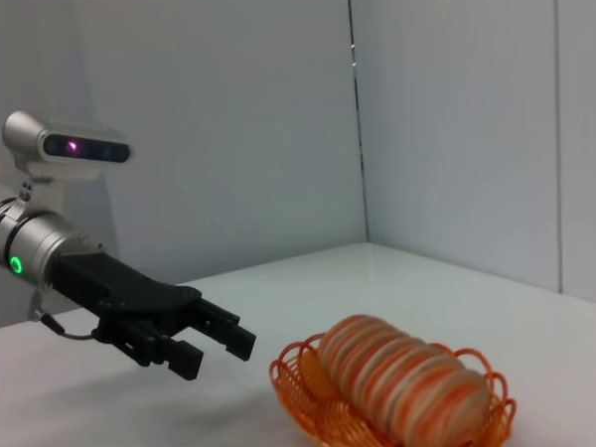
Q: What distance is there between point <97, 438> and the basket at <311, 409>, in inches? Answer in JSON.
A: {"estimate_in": 6.9}
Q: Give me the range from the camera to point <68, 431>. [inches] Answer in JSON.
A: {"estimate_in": 19.3}
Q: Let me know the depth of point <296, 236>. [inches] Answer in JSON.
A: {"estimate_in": 39.5}
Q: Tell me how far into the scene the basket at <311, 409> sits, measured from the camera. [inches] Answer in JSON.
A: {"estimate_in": 16.8}
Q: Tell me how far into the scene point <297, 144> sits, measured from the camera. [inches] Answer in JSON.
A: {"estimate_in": 38.4}
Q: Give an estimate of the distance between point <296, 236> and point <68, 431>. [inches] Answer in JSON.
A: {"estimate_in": 22.2}
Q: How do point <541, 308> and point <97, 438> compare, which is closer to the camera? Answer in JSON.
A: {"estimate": "point <97, 438>"}
